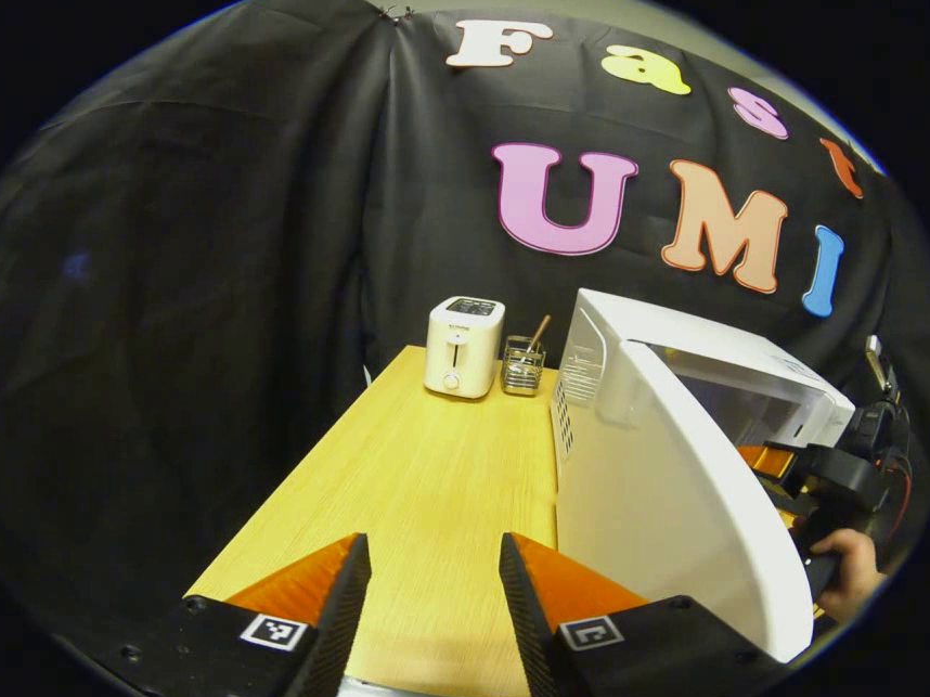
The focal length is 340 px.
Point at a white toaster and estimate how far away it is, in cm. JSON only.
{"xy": [465, 318], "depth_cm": 57.8}
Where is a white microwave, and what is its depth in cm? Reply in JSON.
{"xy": [677, 390], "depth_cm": 20.4}
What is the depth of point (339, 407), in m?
0.917
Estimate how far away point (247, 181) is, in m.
0.408
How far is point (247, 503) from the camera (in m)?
0.578
